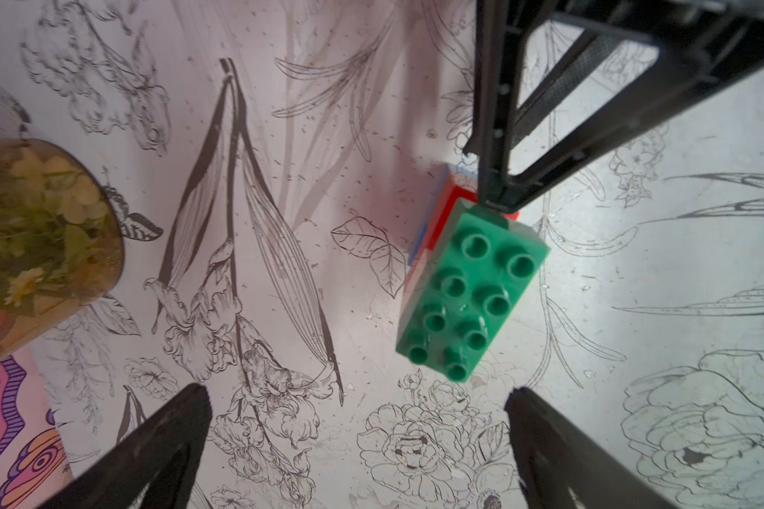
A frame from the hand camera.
- Which way and how far, horizontally and vertically, to line the fingers up with the green brick?
a) left by 4.3 centimetres, up by 3.4 centimetres b) right by 4.3 centimetres, up by 3.4 centimetres c) left by 4.3 centimetres, down by 3.4 centimetres d) right by 4.3 centimetres, down by 3.4 centimetres
- b
- Find the distance between the green brick and the camera.
a) 10.4 centimetres b) 21.3 centimetres
- a
